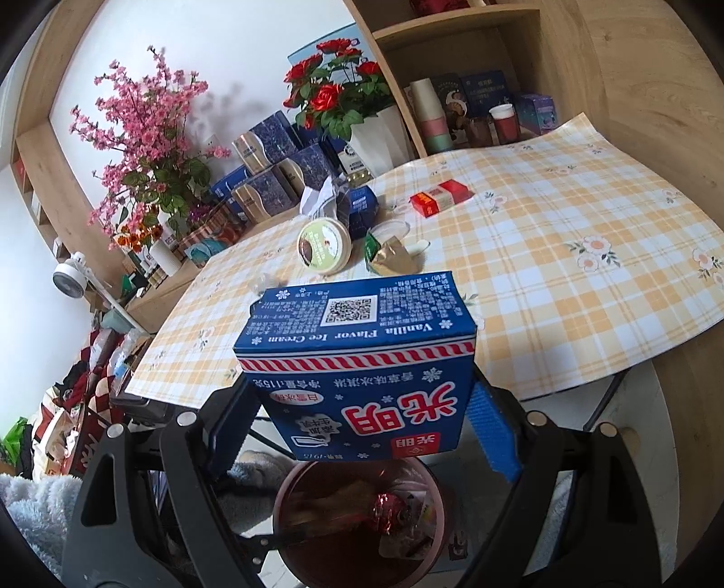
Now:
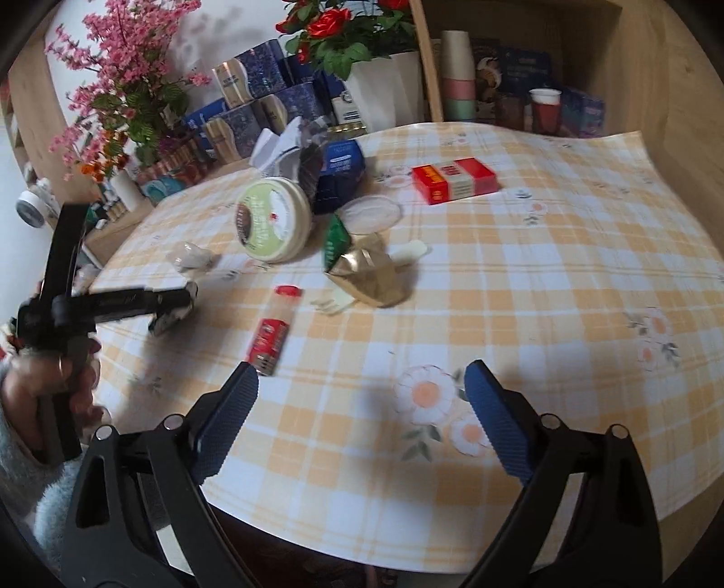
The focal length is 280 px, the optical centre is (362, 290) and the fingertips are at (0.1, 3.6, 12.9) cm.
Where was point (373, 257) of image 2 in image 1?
[396, 249]
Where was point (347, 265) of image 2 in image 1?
[381, 256]
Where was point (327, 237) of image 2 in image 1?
[365, 246]
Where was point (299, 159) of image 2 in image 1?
[336, 204]
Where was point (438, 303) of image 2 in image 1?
[439, 268]
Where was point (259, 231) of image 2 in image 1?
[318, 254]
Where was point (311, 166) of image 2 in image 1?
[342, 208]
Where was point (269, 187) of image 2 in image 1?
[320, 224]
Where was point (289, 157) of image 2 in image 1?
[329, 203]
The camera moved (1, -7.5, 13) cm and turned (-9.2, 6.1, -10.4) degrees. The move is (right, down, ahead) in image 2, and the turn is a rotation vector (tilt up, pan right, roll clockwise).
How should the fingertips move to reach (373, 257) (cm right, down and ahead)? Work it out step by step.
Match in image 1: (396, 249)
Lens distortion: small
Corrected for the turn = (396, 249) rotated by (9.2, -6.1, 10.4) degrees = (378, 207)
Shift in y = 207 - 257 = -50 px
Pixels from centre = 207 - 290 = -83 px
Depth = (focal length · move down - pixels from centre · move ahead) / shift = (280 · (-7.5) - (-83) · 13) / (-50) = (-2100 - (-1079)) / (-50) = -1021 / (-50) = 20.4 cm
Right of the camera = (x - centre x) · depth / focal length = (373 - 362) · 20.4 / 280 = 0.8 cm
Down from the camera = (y - centre y) · depth / focal length = (257 - 290) · 20.4 / 280 = -2.4 cm
Offset = (right, down, depth) - fingertips = (0.8, -2.4, 20.4) - (0.1, 3.6, 12.9) = (0.7, -6.0, 7.5) cm
Between the fingers? no
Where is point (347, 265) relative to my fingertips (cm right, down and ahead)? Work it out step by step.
Match in image 1: (381, 256)
Lens distortion: small
Corrected for the turn = (381, 256) rotated by (9.2, -6.1, 10.4) degrees = (362, 211)
Shift in y = 211 - 265 = -54 px
Pixels from centre = 211 - 290 = -79 px
Depth = (focal length · move down - pixels from centre · move ahead) / shift = (280 · (-7.5) - (-79) · 13) / (-54) = (-2100 - (-1027)) / (-54) = -1073 / (-54) = 19.9 cm
Right of the camera = (x - centre x) · depth / focal length = (347 - 362) · 19.9 / 280 = -1.1 cm
Down from the camera = (y - centre y) · depth / focal length = (265 - 290) · 19.9 / 280 = -1.8 cm
Offset = (right, down, depth) - fingertips = (-1.1, -1.8, 19.9) - (0.1, 3.6, 12.9) = (-1.2, -5.4, 7.0) cm
Between the fingers? no
